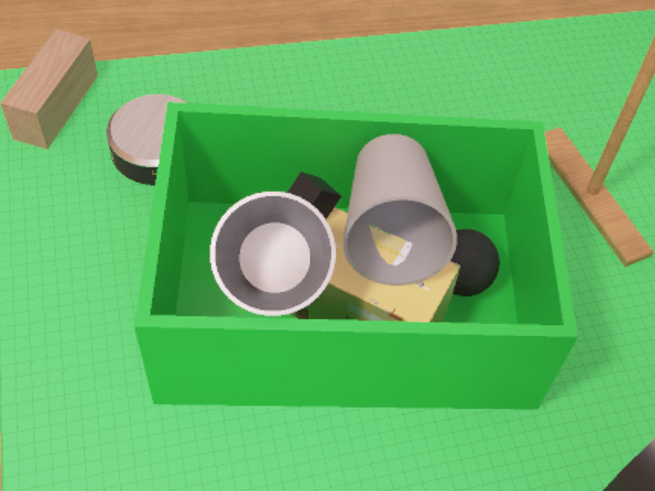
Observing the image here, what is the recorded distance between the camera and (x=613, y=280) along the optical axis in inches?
31.64

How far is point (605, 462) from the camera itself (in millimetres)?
707

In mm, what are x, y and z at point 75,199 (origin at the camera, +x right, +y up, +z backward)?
(-217, 40, -825)

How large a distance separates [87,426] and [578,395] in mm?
382

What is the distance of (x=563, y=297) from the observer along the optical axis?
64.9 centimetres

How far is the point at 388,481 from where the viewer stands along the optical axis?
69.2 centimetres

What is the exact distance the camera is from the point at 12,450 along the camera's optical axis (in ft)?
2.283

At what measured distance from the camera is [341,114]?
2.417 feet

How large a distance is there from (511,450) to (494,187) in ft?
0.754

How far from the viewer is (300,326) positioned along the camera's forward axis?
627mm

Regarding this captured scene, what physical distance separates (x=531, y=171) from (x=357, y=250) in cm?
16.2

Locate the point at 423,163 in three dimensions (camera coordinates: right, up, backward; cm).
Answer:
(7.3, 6.3, -70.5)

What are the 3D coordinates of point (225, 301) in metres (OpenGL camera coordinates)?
(-0.083, -0.046, -0.771)

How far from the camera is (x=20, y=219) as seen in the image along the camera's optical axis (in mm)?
811

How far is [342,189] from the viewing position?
2.650 ft
